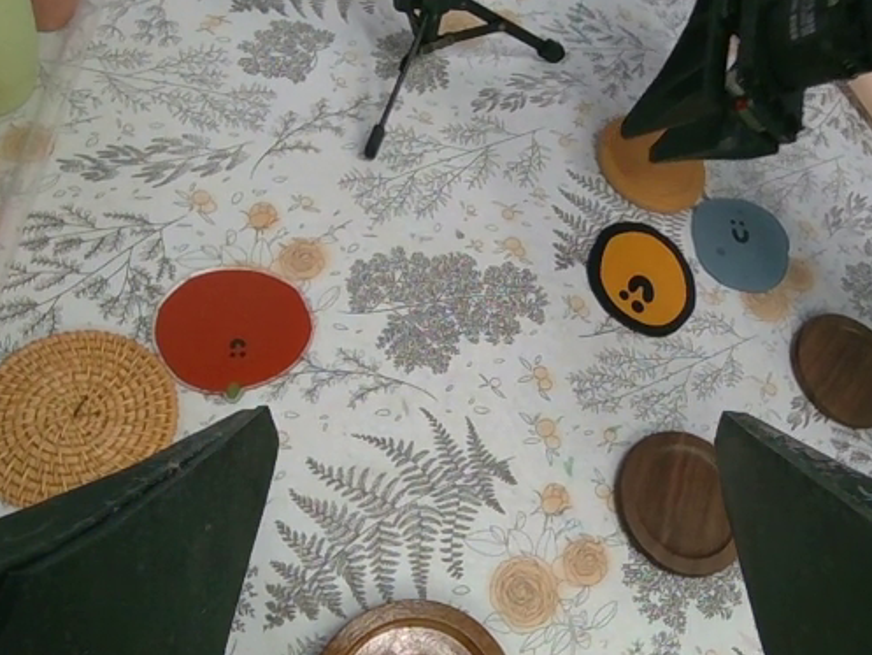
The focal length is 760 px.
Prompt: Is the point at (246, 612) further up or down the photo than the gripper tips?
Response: Down

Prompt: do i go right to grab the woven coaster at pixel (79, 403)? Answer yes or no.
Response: No

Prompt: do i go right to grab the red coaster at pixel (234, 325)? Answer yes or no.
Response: No

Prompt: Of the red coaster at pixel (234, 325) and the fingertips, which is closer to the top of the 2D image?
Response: The red coaster at pixel (234, 325)

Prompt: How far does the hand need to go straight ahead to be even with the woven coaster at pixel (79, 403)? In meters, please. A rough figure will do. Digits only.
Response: 0.14

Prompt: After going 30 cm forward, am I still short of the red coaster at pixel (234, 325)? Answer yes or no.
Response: No

